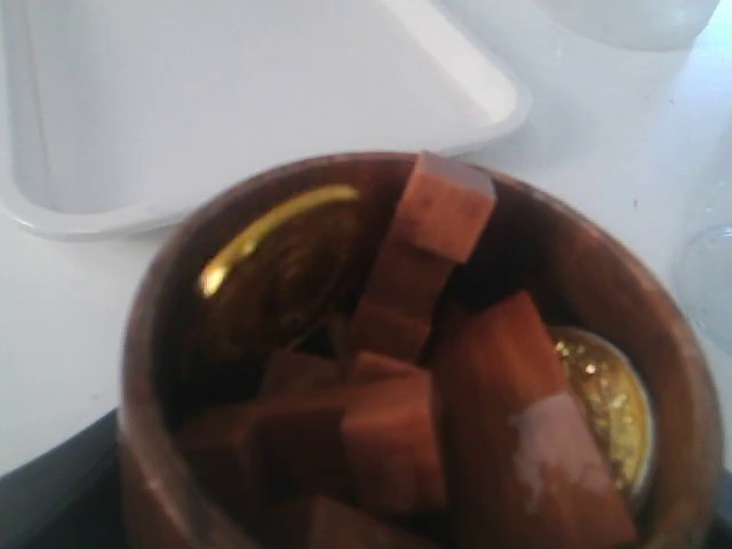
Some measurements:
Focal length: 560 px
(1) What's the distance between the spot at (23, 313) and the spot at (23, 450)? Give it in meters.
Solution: About 0.041 m
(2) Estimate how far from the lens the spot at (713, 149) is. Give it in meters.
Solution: About 0.233 m
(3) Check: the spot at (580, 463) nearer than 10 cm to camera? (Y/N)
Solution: Y
